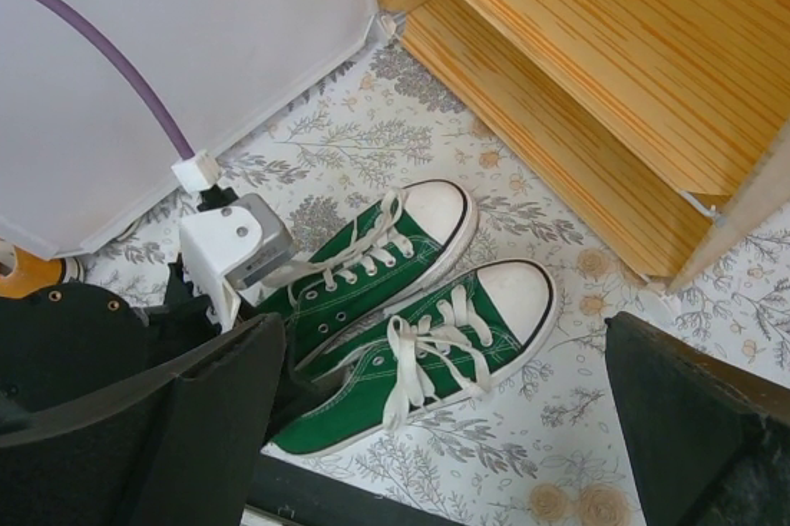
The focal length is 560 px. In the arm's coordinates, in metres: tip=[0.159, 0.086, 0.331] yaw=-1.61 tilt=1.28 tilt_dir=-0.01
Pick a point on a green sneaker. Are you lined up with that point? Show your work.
Green sneaker: at (466, 336)
Where the gripper would land if lowered straight down: (496, 440)
Gap right in the image ≈ -0.018 m
Gap up in the image ≈ 0.074 m
Image right, in the arm's axes = (cos(yaw), sin(yaw)) = (cos(-1.61), sin(-1.61)) = (-0.039, -0.999)
Image up, in the arm's axes = (-sin(yaw), cos(yaw)) = (0.999, -0.039)
Move = gap right * image right + gap up * image up = -0.018 * (-0.039, -0.999) + 0.074 * (0.999, -0.039) = (0.075, 0.015) m
Target = tip + move = (0.159, 0.086) + (0.075, 0.015) = (0.234, 0.101) m
Length of the move = sqrt(0.075^2 + 0.015^2) = 0.076 m
Lined up (within 0.02 m)? 0.076 >= 0.02, so no
